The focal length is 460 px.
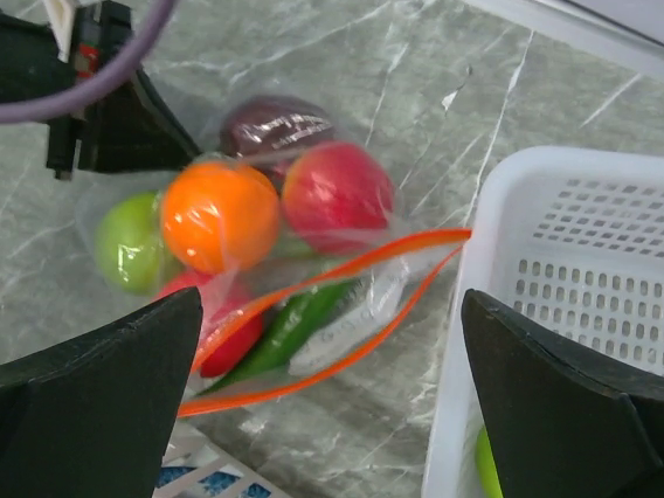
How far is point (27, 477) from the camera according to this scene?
0.072 metres

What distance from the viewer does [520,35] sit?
38.1 cm

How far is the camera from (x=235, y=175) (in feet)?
0.942

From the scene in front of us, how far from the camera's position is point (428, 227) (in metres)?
0.365

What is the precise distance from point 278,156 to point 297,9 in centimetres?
18.4

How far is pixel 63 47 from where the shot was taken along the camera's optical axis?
0.836 feet

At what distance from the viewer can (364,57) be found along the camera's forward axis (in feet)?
1.316

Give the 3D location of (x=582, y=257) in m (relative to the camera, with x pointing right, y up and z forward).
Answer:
(0.189, -0.007, 0.340)

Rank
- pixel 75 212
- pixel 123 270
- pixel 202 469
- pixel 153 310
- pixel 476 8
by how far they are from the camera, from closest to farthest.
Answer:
pixel 153 310 < pixel 202 469 < pixel 123 270 < pixel 476 8 < pixel 75 212

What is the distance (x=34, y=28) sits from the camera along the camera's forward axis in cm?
26.3

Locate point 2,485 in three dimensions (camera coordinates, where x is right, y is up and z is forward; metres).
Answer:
(-0.048, -0.035, 0.068)

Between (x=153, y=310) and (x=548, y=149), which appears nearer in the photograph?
(x=153, y=310)

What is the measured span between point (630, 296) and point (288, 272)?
0.816 feet

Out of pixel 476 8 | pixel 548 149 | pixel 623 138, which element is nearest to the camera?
pixel 548 149

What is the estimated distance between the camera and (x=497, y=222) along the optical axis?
0.253m

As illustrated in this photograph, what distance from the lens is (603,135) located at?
0.355 metres

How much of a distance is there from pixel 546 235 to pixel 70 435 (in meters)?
0.324

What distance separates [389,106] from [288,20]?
0.131 metres

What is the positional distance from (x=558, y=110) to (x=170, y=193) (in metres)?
0.305

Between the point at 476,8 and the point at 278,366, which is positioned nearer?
the point at 278,366

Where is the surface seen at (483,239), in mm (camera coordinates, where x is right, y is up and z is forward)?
(84, 6, 253)
